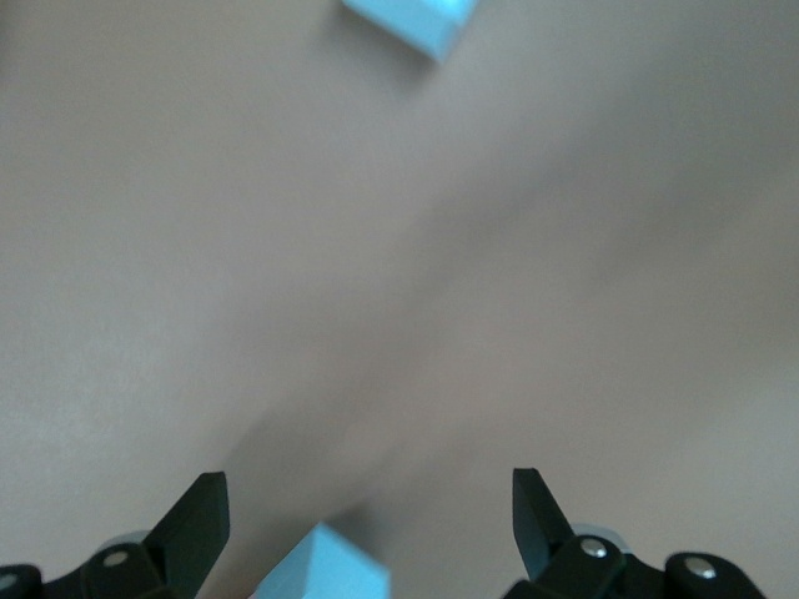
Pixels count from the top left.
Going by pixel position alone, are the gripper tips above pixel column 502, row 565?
yes
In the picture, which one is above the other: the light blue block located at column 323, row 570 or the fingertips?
the fingertips
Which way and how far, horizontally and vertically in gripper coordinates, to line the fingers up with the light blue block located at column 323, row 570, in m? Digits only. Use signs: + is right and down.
(-0.034, 0.111)
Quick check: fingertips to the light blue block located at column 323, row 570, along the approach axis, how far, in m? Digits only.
0.106
